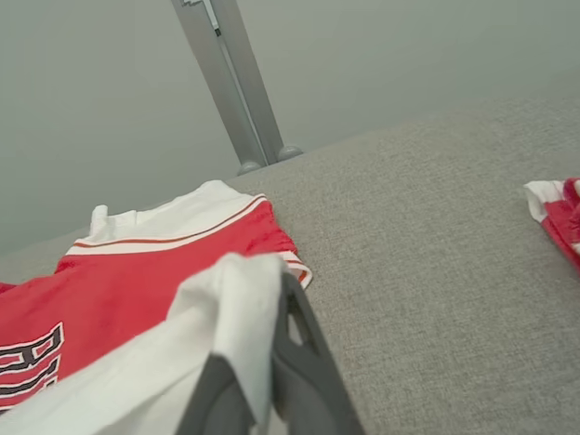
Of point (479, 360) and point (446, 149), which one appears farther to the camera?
point (446, 149)

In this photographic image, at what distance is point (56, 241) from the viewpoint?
1.406ft

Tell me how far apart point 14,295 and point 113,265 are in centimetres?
7.5

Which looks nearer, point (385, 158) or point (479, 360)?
point (479, 360)

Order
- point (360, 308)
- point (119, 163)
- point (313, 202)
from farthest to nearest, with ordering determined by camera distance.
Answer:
point (119, 163)
point (313, 202)
point (360, 308)

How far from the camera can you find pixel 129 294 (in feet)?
0.898

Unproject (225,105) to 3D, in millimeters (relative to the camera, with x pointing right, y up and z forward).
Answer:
(-91, 158, 663)

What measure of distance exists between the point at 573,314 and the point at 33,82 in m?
0.666

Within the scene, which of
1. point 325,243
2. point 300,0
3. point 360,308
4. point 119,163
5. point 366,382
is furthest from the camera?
point 119,163

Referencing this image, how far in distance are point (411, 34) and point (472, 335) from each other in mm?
534

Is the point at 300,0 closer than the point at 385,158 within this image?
No

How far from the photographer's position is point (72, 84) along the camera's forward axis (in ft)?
2.039

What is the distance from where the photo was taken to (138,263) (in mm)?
299

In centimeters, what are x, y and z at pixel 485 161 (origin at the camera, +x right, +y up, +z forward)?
(12.3, 3.5, 30.2)

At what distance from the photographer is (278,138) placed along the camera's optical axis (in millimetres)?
701

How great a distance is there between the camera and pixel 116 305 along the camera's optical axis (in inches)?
10.48

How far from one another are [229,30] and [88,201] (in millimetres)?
339

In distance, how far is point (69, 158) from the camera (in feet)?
2.215

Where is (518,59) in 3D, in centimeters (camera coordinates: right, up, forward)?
(31.1, 21.5, 66.5)

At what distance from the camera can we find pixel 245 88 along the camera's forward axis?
65.7cm

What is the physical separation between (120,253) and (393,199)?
187 mm

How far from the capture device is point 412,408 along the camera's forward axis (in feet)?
0.585

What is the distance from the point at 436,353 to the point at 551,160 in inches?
6.19
